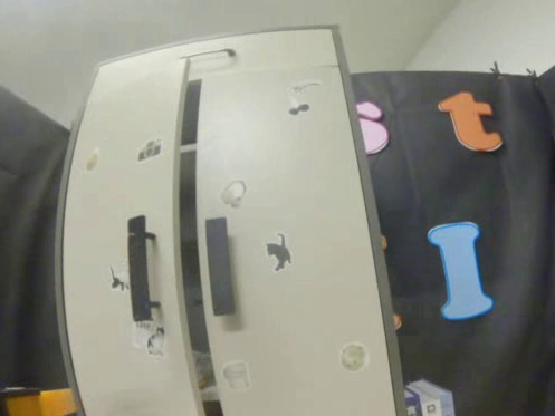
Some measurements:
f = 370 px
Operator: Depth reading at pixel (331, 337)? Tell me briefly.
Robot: 46.8 centimeters.
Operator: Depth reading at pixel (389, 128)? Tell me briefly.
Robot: 113.9 centimeters.
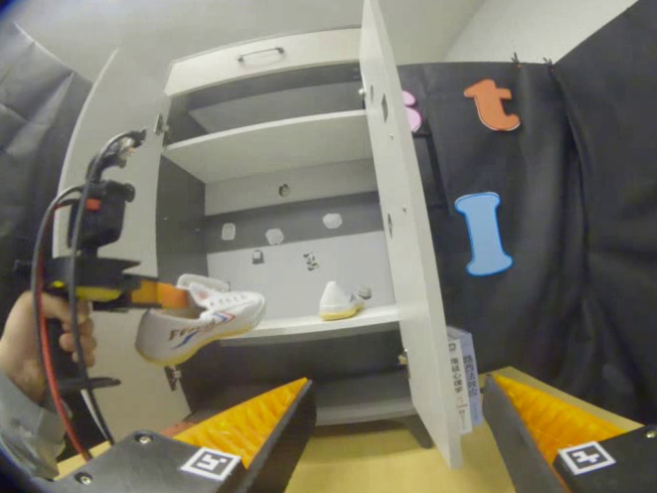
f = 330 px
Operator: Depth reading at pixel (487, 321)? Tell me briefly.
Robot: 91.8 centimeters.
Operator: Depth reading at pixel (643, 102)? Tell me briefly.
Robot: 51.6 centimeters.
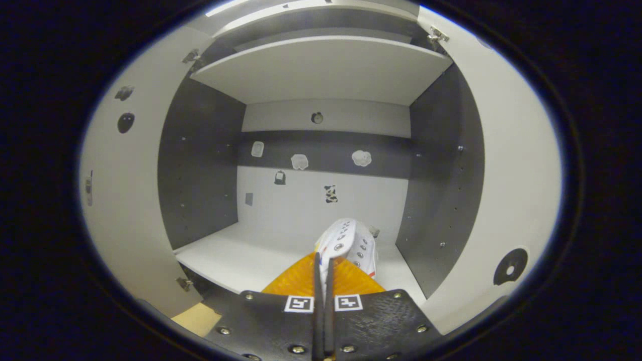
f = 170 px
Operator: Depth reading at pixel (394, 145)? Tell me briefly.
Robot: 38.6 centimeters.
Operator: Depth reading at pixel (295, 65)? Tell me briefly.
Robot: 23.9 centimeters.
